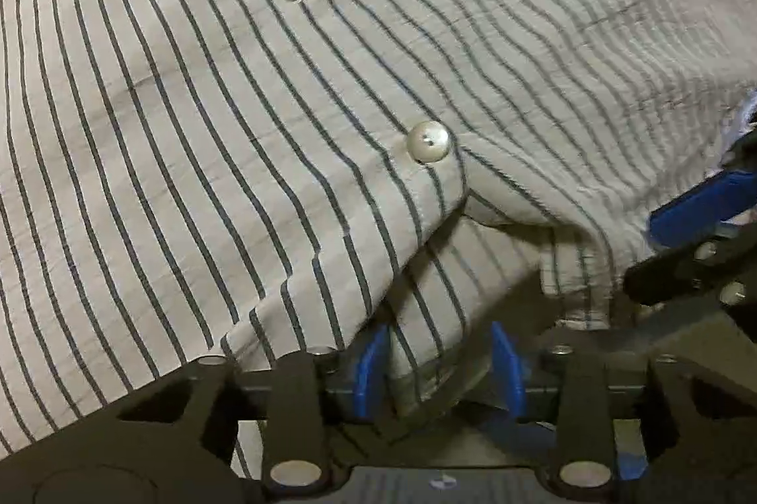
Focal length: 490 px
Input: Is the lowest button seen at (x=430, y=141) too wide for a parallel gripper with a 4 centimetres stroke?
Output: no
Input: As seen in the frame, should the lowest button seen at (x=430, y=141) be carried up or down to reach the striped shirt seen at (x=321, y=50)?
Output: up
